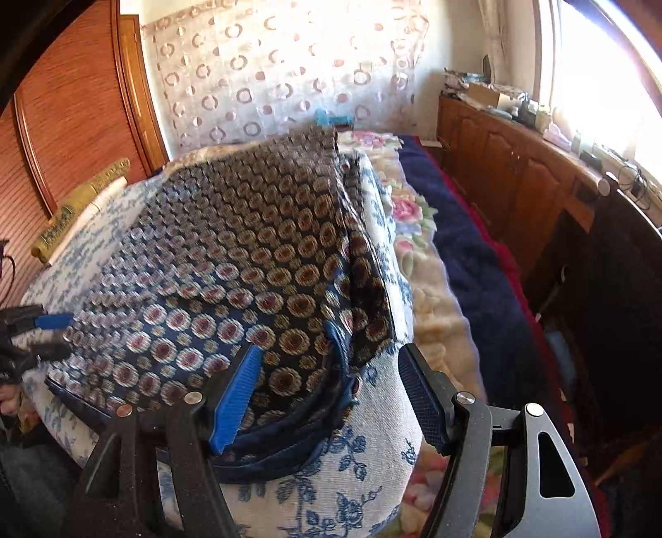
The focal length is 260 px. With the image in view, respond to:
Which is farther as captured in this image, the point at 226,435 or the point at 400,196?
the point at 400,196

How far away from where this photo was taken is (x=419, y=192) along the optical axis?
2.902ft

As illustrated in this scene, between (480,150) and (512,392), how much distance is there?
146.9 cm

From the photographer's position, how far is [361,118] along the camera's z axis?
166.4 cm

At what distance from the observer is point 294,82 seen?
4.768 ft

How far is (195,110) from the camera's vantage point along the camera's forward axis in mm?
1548

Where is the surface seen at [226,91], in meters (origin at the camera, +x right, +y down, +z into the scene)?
(-0.830, -1.496, 1.457)

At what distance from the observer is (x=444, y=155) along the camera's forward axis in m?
1.727

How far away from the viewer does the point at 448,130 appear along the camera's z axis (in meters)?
1.619

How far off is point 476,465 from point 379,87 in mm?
2080

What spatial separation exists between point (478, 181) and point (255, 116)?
5.624 feet

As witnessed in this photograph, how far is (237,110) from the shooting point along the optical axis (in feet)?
5.242

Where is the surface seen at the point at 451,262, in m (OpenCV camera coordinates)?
(0.327, -0.053, 0.649)

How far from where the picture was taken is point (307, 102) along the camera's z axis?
1585 millimetres

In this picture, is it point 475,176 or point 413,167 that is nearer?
point 413,167

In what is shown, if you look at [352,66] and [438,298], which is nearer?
[438,298]

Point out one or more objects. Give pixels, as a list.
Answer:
- patterned garment (232, 257)

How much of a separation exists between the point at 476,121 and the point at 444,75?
0.529 metres
